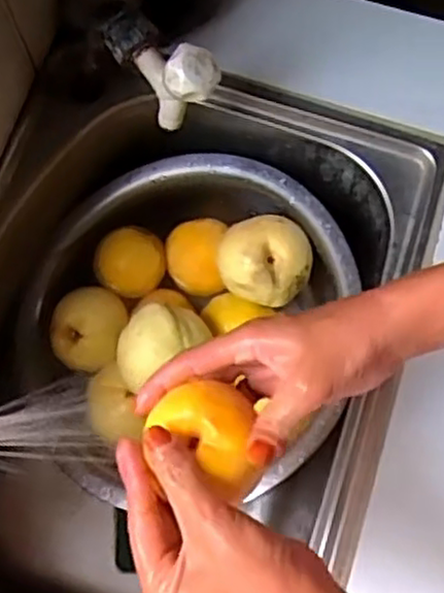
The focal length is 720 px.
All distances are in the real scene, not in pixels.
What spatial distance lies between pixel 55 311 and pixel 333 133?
1.075 feet

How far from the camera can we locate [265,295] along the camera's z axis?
0.688 m

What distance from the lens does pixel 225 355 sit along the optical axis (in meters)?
0.451

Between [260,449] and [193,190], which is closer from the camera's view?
[260,449]

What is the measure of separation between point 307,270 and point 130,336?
0.586 ft

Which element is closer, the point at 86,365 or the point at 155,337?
the point at 155,337

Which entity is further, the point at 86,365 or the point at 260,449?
the point at 86,365

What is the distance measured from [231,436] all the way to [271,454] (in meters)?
0.025

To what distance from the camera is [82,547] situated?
29.84 inches

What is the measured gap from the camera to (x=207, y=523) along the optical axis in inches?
15.27

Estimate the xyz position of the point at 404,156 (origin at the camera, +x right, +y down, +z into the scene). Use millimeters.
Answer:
(171, -132, 673)

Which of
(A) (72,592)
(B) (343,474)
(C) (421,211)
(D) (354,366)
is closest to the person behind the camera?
(D) (354,366)

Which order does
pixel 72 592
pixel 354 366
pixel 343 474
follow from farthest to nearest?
pixel 72 592
pixel 343 474
pixel 354 366

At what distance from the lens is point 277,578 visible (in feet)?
1.218

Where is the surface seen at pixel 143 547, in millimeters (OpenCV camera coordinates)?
(-43, 136, 409)

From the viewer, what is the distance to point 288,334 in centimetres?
43.8

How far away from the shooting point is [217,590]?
14.99 inches

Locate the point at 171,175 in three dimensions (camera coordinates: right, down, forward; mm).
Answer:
(-53, -127, 745)

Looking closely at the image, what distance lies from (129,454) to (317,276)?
338mm

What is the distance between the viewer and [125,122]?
31.14 inches

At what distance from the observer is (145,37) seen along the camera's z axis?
0.564 meters

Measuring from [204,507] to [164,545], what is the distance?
0.123 feet

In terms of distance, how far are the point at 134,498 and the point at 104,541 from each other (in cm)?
38.0
